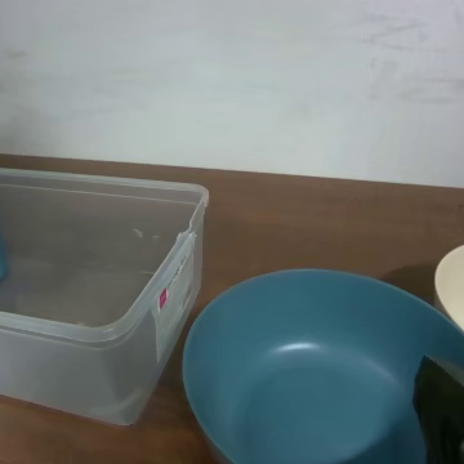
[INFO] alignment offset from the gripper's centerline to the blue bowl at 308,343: right 8.6 centimeters, down 13.5 centimeters
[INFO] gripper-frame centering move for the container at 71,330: left 6.6 centimeters, down 7.2 centimeters
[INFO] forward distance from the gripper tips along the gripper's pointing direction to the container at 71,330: 11.0 centimeters
